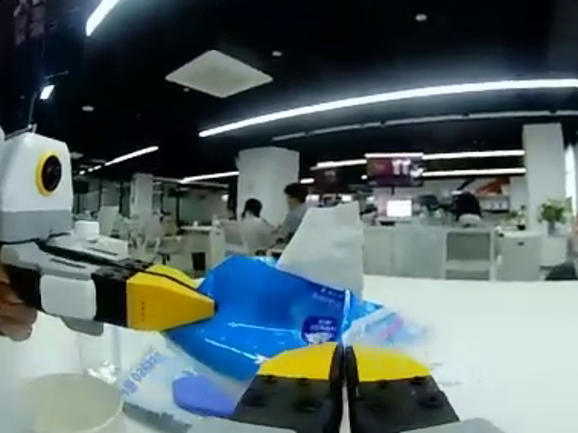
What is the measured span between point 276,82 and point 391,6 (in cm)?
186.8

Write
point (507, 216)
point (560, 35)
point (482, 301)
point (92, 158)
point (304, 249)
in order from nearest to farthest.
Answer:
point (304, 249), point (482, 301), point (560, 35), point (507, 216), point (92, 158)

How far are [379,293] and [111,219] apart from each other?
245.2 centimetres

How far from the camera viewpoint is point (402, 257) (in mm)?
1536

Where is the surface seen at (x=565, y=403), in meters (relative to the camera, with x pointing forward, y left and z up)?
(0.188, -0.260, -0.195)

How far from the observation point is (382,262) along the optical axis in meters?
1.579

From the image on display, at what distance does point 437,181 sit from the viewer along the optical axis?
4.823 metres

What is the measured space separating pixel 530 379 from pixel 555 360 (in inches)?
2.66

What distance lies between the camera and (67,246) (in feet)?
0.582

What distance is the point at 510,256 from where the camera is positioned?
2.267 m

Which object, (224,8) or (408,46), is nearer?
(224,8)

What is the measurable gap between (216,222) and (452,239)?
296.0cm

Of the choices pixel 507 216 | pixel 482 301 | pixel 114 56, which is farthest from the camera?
pixel 507 216

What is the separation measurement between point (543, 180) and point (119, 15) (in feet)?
19.802

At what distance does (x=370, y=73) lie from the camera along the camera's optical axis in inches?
142.52

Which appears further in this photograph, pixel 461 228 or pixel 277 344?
pixel 461 228

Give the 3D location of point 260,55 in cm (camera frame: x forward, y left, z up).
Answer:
(326.9, 36.2, 177.8)

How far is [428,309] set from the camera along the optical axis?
0.606m

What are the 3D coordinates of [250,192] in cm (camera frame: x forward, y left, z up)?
(522.0, 63.2, 39.0)

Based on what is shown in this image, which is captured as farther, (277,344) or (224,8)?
(224,8)

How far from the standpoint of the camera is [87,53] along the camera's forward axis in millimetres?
2899

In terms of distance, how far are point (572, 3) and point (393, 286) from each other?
10.612ft

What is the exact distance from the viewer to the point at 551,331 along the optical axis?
1.200 ft
